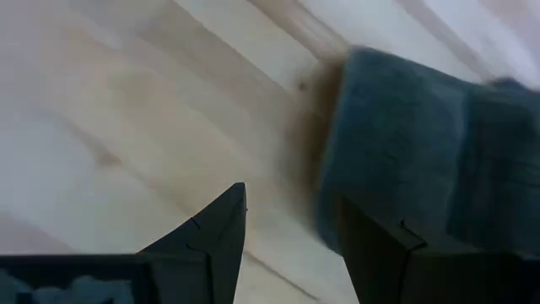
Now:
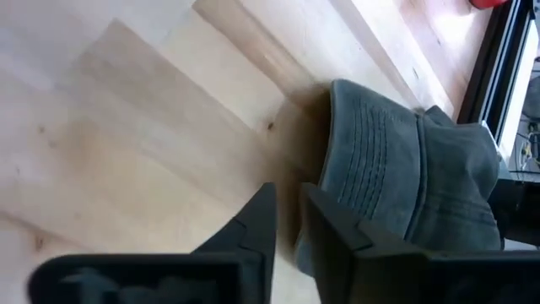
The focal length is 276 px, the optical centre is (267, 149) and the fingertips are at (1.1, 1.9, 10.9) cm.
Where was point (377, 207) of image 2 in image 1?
[403, 168]
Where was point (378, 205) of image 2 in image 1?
[404, 167]
